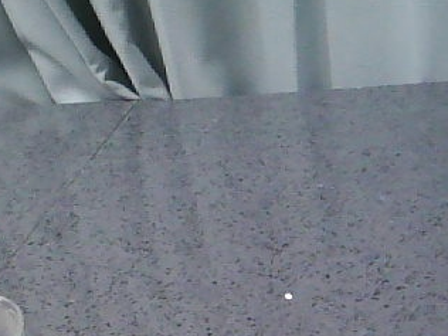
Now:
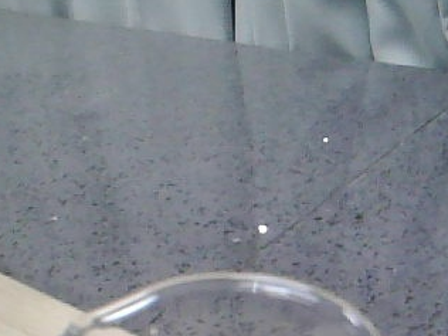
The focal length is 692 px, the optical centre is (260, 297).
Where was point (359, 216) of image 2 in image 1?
[59, 233]
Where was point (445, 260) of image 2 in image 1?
[116, 247]
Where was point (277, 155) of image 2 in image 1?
out of view
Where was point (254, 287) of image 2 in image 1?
out of view
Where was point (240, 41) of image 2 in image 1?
out of view
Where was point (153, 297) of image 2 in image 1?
out of view
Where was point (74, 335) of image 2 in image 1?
out of view
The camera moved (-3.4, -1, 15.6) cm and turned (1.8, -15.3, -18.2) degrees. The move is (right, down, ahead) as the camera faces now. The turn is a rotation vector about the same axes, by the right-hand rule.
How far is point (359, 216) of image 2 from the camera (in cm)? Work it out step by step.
In image 1: (59, 233)
Lens distortion: small
With the camera's turn undone = (59, 233) rotated by (-1.8, 15.3, 18.2) degrees = (272, 228)
Shift in x = 272 - 359 = -87 px
Pixels from centre = 272 - 260 = 12 px
Depth = (focal length · move right - pixels from centre · move ahead) / shift = (692 · (-3.4) - 12 · 15.6) / (-87) = (-2352.8 - 187.2) / (-87) = -2540 / (-87) = 29.2 cm
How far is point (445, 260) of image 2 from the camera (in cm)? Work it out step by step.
In image 1: (116, 247)
Lens distortion: small
With the camera's turn undone = (116, 247) rotated by (-1.8, 15.3, 18.2) degrees = (319, 256)
Shift in x = 319 - 445 = -126 px
Pixels from centre = 319 - 260 = 59 px
Depth = (focal length · move right - pixels from centre · move ahead) / shift = (692 · (-3.4) - 59 · 15.6) / (-126) = (-2352.8 - 920.4) / (-126) = -3273.2 / (-126) = 26.0 cm
